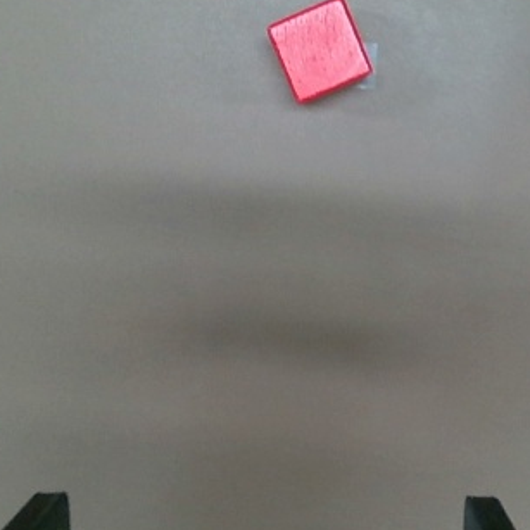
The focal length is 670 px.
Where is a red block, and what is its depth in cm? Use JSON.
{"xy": [320, 49], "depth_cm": 39.5}
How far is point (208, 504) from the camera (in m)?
0.522
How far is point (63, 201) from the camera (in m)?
0.467
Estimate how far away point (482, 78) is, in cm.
44.5
